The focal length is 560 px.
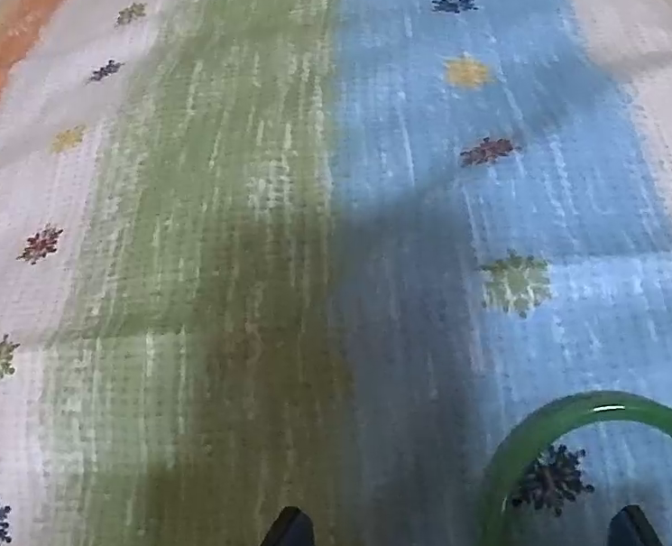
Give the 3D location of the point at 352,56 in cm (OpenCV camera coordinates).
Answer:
(0.3, -10.0, 24.2)

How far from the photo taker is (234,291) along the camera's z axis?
0.184m

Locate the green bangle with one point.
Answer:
(632,416)

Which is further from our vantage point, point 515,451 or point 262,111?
point 262,111

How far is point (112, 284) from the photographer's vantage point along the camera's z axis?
19.6cm

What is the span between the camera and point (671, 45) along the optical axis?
22.0 cm

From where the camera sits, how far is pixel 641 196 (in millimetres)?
172

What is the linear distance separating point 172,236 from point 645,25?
241 millimetres

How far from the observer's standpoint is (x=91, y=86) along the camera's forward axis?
0.911ft

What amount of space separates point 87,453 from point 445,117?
6.94 inches

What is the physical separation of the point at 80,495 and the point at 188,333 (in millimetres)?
63

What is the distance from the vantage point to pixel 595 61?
8.61 inches

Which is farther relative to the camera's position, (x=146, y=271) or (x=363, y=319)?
(x=146, y=271)

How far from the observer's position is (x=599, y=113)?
0.196 metres

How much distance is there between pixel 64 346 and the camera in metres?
0.185

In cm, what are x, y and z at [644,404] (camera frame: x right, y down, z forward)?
(8.6, 3.5, 13.5)

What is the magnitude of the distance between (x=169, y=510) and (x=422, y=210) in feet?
0.409

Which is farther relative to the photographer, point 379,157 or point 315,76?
point 315,76
